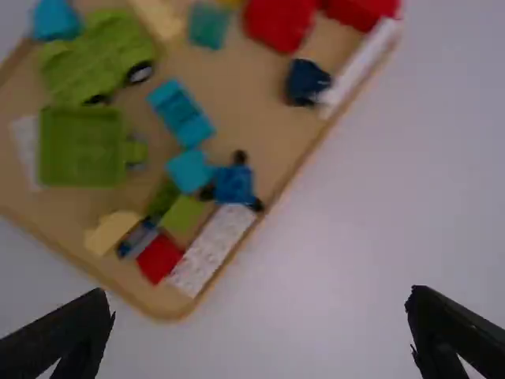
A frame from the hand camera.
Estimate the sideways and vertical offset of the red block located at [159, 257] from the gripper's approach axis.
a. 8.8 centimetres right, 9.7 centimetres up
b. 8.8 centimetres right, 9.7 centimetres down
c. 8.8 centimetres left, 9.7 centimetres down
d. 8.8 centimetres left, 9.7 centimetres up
c. 8.8 centimetres left, 9.7 centimetres down
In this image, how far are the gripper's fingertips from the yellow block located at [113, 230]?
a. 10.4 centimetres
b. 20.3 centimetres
b. 20.3 centimetres
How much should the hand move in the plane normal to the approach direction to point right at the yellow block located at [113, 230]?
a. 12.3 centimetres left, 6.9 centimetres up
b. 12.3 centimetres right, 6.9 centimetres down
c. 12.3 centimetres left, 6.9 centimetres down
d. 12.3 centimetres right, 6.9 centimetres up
c. 12.3 centimetres left, 6.9 centimetres down
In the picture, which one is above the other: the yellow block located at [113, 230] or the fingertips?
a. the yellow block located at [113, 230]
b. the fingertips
a. the yellow block located at [113, 230]
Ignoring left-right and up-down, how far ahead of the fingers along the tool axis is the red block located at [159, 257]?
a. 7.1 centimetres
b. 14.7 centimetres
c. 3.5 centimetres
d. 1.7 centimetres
b. 14.7 centimetres
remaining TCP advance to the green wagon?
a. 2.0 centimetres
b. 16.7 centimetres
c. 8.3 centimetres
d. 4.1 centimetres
b. 16.7 centimetres
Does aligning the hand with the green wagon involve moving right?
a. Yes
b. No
b. No
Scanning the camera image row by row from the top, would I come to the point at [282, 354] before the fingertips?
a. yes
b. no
b. no
